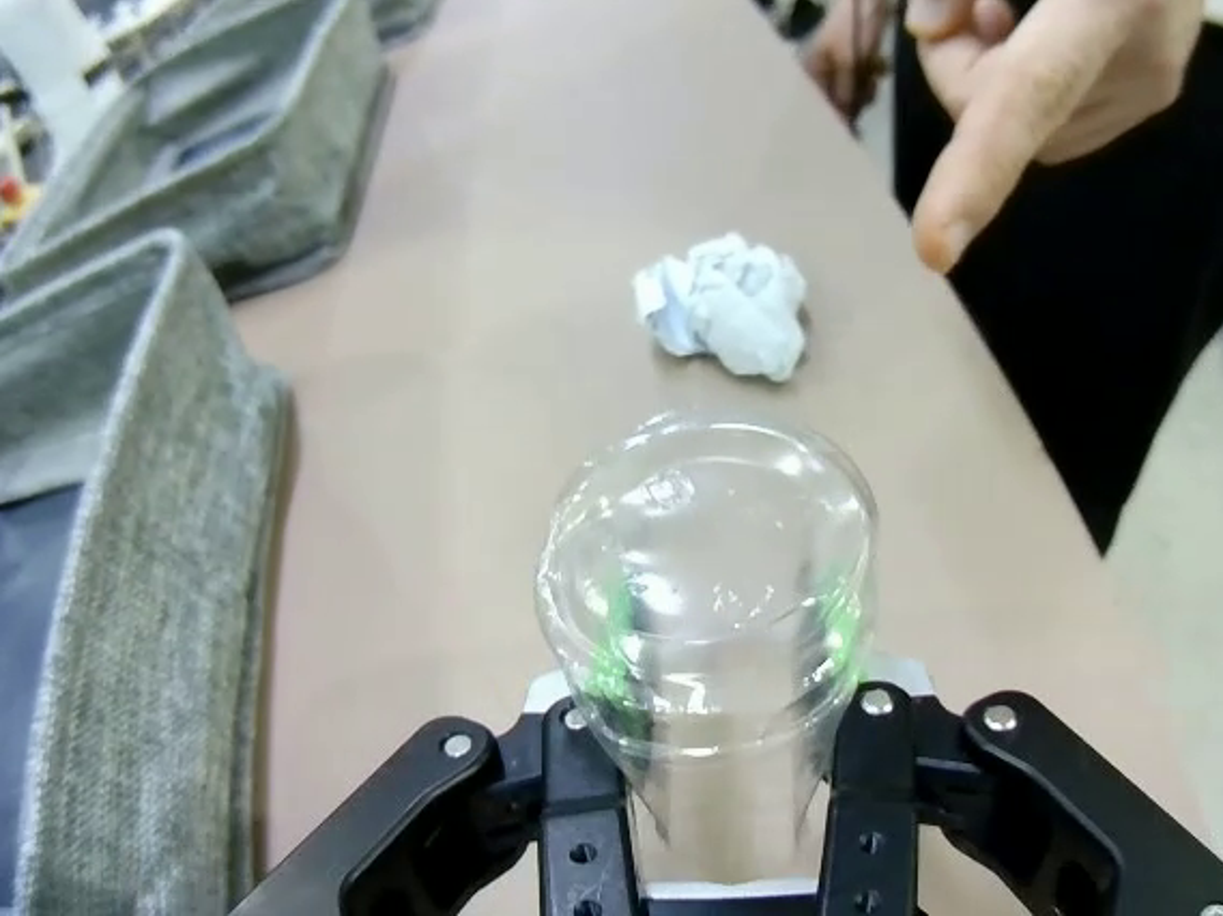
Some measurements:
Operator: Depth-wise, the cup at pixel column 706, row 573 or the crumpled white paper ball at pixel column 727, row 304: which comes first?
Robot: The cup is nearer.
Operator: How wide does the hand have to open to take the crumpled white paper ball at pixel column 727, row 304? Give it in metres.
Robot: 0.043 metres wide.
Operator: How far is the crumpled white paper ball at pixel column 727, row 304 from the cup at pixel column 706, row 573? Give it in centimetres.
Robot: Roughly 17.4 centimetres.
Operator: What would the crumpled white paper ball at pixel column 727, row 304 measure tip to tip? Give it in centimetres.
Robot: It measures roughly 6.4 centimetres.
